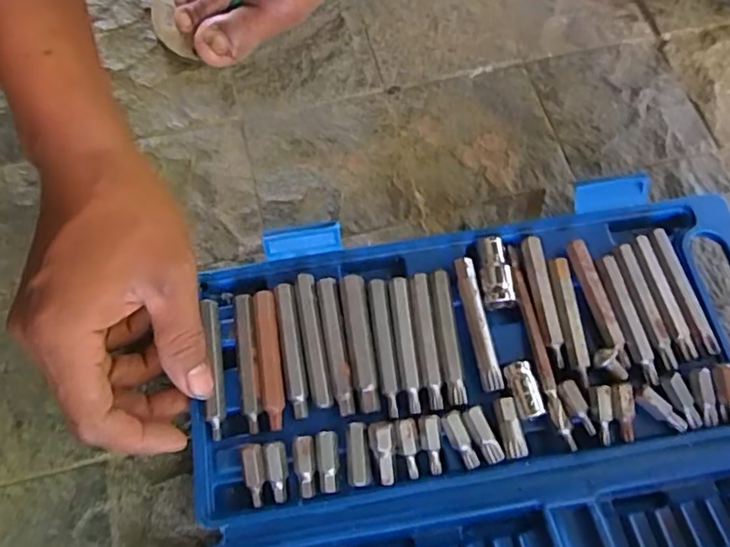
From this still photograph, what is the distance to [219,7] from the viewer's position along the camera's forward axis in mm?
409

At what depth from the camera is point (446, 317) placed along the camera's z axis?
320 mm

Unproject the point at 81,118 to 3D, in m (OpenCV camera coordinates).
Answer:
(-0.130, -0.071, 0.273)

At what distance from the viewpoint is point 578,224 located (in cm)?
34.7

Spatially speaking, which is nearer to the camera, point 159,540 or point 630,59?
point 159,540

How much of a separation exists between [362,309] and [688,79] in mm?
297

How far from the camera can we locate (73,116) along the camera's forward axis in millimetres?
273

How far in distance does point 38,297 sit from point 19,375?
10.5 cm

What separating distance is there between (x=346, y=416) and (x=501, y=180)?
0.185 m

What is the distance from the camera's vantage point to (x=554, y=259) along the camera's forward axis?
1.104ft

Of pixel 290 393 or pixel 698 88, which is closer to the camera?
pixel 290 393

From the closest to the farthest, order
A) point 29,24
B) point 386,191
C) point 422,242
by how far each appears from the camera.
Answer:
1. point 29,24
2. point 422,242
3. point 386,191

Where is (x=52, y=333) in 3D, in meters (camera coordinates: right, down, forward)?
(-0.131, 0.025, 0.251)

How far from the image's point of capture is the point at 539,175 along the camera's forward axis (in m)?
0.386

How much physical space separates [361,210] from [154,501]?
203mm

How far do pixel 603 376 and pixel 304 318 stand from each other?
0.159 m

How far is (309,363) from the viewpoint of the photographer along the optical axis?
312 millimetres

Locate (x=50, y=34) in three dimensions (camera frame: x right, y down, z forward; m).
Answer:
(-0.142, -0.108, 0.269)

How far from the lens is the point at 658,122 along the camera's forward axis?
0.404m

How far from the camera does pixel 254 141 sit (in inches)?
15.76

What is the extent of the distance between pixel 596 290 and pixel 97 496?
286 mm

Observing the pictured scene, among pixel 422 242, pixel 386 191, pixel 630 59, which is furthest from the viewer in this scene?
pixel 630 59

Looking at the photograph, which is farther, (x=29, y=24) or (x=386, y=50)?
(x=386, y=50)
